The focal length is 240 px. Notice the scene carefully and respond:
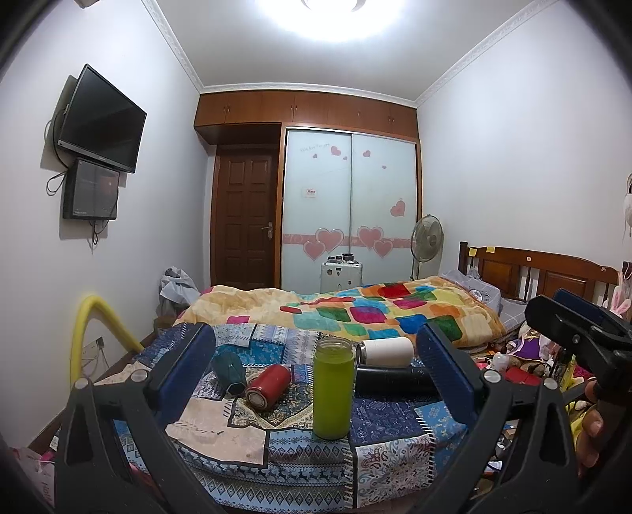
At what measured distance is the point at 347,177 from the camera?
2442mm

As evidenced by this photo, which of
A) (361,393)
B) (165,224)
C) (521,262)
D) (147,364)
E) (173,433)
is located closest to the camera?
(173,433)

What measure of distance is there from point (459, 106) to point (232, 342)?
240.6 centimetres

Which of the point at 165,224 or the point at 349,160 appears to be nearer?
the point at 165,224

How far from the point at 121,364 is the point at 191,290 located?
93.7 cm

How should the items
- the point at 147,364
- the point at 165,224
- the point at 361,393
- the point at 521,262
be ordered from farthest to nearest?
the point at 165,224, the point at 521,262, the point at 147,364, the point at 361,393

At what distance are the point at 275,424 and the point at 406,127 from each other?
296.2 centimetres

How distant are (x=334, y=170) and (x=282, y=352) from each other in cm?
208.2

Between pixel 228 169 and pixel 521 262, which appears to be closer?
pixel 521 262

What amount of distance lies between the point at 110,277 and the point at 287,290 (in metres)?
1.716

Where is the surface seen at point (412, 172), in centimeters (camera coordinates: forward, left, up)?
(249.3, -108.1, 92.5)

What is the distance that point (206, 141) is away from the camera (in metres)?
2.659

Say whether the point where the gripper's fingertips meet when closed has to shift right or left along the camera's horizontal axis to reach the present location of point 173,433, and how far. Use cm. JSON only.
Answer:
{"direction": "left", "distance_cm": 24.4}

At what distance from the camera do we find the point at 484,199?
59.03 inches

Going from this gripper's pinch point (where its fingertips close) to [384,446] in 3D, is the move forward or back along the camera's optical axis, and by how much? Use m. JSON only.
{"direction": "forward", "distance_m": 0.163}

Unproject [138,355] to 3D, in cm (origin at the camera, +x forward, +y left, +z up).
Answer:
(61.9, 61.7, -34.7)

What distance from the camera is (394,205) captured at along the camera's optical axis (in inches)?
98.64

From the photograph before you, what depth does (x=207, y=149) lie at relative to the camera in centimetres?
274.3

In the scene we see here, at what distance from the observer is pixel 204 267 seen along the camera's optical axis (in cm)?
294.0

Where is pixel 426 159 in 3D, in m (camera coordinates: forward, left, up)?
(2.366, -1.218, 1.055)

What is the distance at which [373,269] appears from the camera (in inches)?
99.71

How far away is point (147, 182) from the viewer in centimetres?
146.6

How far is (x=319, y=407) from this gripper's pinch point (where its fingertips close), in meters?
0.282

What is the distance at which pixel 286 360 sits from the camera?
0.739 metres

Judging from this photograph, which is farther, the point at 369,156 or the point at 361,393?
the point at 369,156

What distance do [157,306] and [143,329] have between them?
0.277m

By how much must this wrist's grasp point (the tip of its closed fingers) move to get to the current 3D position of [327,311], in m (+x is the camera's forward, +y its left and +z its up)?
(0.908, -0.047, -0.211)
